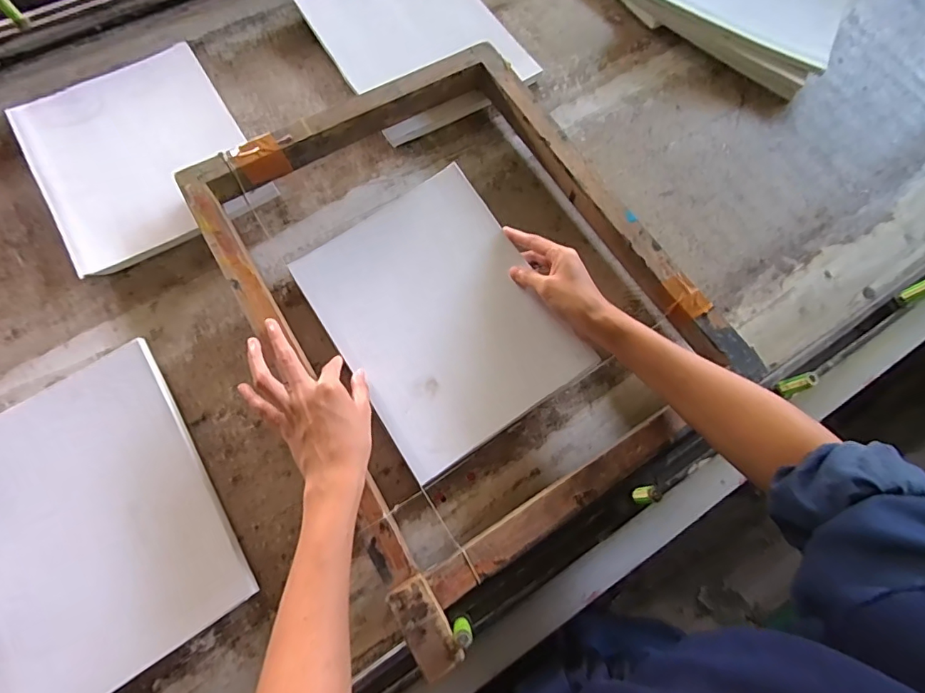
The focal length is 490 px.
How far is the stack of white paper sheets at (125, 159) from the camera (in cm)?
57.6
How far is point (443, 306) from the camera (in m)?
0.50
